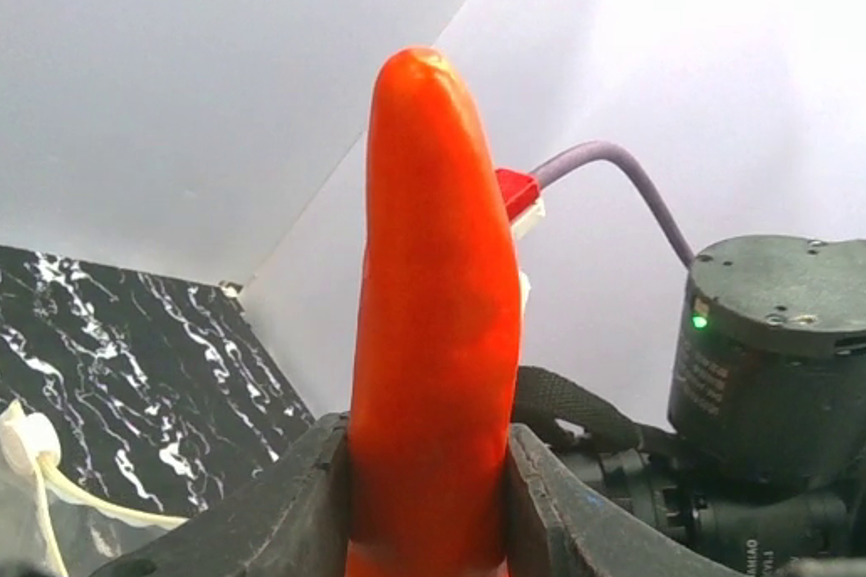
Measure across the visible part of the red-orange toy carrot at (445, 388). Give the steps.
Actual size ~ 2.6 cm
Edges: (352, 383), (515, 392)
Size in the image = sqrt((515 - 352)**2 + (392 - 383)**2) = 163 px
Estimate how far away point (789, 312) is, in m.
0.181
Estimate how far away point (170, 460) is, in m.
0.645
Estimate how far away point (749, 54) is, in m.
0.707
